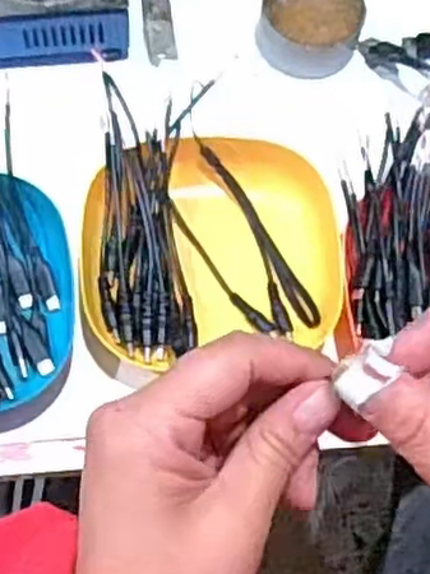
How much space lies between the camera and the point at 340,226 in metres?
0.463

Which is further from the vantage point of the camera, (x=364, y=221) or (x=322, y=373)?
(x=364, y=221)

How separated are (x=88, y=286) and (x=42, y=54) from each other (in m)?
0.158

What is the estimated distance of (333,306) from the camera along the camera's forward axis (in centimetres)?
45.0

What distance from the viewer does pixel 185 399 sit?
0.823ft

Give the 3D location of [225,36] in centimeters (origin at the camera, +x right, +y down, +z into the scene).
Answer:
(0.6, -15.8, 55.0)

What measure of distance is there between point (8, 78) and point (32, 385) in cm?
16.7

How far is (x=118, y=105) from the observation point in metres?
0.478

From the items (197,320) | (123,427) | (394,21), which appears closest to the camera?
(123,427)

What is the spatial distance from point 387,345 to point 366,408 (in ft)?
0.068

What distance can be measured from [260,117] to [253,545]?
30.1cm

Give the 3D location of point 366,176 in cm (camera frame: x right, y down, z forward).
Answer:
(8.3, -6.0, 47.0)

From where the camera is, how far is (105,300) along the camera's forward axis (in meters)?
0.453

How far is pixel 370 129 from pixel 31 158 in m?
0.188

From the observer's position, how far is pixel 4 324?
451 mm

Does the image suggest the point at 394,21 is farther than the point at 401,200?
Yes

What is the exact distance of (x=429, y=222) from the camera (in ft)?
1.547

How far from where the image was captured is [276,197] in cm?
49.5

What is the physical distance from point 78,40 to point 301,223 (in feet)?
0.573

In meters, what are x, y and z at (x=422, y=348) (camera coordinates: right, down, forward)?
(0.064, 0.019, 0.260)

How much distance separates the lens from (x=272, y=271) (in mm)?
479

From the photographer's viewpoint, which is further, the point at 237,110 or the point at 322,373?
the point at 237,110

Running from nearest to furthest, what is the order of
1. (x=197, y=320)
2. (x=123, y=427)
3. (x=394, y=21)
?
(x=123, y=427)
(x=197, y=320)
(x=394, y=21)
